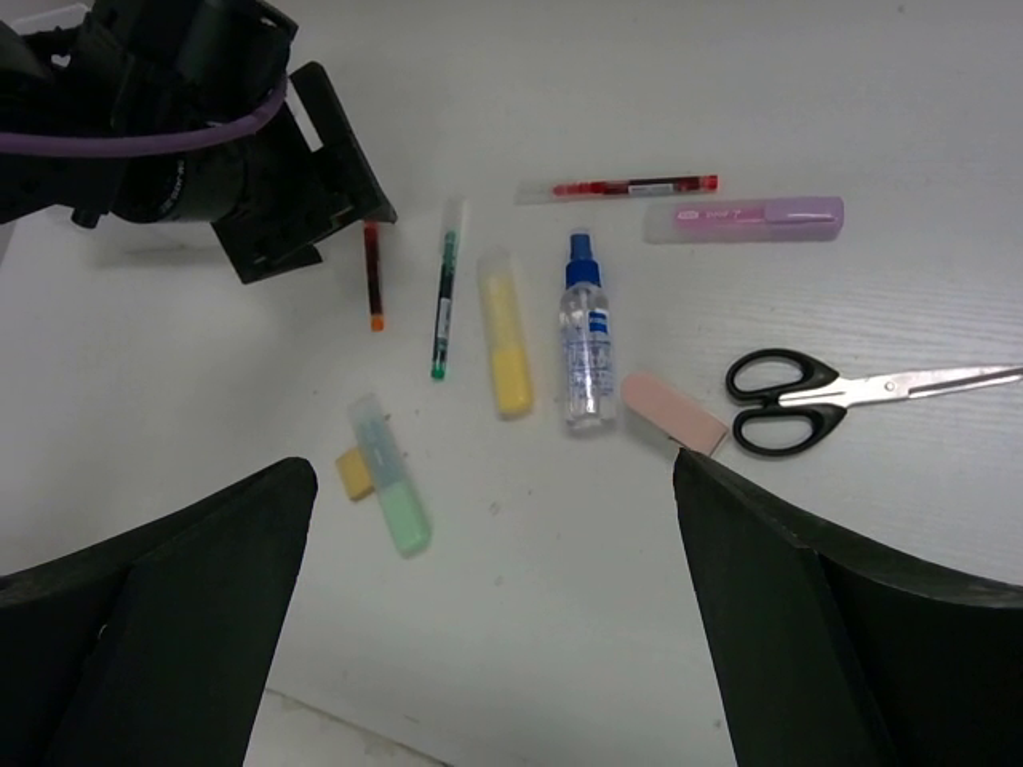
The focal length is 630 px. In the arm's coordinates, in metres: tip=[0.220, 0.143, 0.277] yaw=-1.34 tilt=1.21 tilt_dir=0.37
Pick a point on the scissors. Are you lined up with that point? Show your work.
Scissors: at (822, 395)
Where the gripper would land, going straight down: (657, 541)
Gap right in the image ≈ 0.101 m
Gap up in the image ≈ 0.077 m
Image right, in the arm's axes = (cos(yaw), sin(yaw)) = (cos(-1.34), sin(-1.34)) = (0.229, -0.973)
Image up, in the arm's axes = (-sin(yaw), cos(yaw)) = (0.973, 0.229)
Move = gap right × image right + gap up × image up = 0.101 × (0.229, -0.973) + 0.077 × (0.973, 0.229) = (0.098, -0.081) m
New position = tip + move = (0.220, 0.143) + (0.098, -0.081) = (0.318, 0.062) m
Distance to move = √(0.098² + (-0.081)²) = 0.127 m
Lined up (within 0.02 m)? 0.127 ≥ 0.02, so no
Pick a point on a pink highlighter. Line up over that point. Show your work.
Pink highlighter: at (787, 219)
Where the gripper would land, going straight down: (657, 541)
Gap right in the image ≈ 0.097 m
Gap up in the image ≈ 0.186 m
Image right, in the arm's axes = (cos(yaw), sin(yaw)) = (cos(-1.34), sin(-1.34)) = (0.229, -0.973)
Image up, in the arm's axes = (-sin(yaw), cos(yaw)) = (0.973, 0.229)
Move = gap right × image right + gap up × image up = 0.097 × (0.229, -0.973) + 0.186 × (0.973, 0.229) = (0.203, -0.052) m
New position = tip + move = (0.220, 0.143) + (0.203, -0.052) = (0.423, 0.091) m
Distance to move = √(0.203² + (-0.052)²) = 0.210 m
Lined up before moving (within 0.02 m)? 0.210 ≥ 0.02, so no
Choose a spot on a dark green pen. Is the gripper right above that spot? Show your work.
Dark green pen: at (456, 206)
Where the gripper would land, going straight down: (657, 541)
Gap right in the image ≈ -0.129 m
Gap up in the image ≈ 0.253 m
Image right, in the arm's axes = (cos(yaw), sin(yaw)) = (cos(-1.34), sin(-1.34)) = (0.229, -0.973)
Image up, in the arm's axes = (-sin(yaw), cos(yaw)) = (0.973, 0.229)
Move = gap right × image right + gap up × image up = -0.129 × (0.229, -0.973) + 0.253 × (0.973, 0.229) = (0.217, 0.183) m
New position = tip + move = (0.220, 0.143) + (0.217, 0.183) = (0.437, 0.326) m
Distance to move = √(0.217² + 0.183²) = 0.284 m
Lined up (within 0.02 m)? 0.284 ≥ 0.02, so no
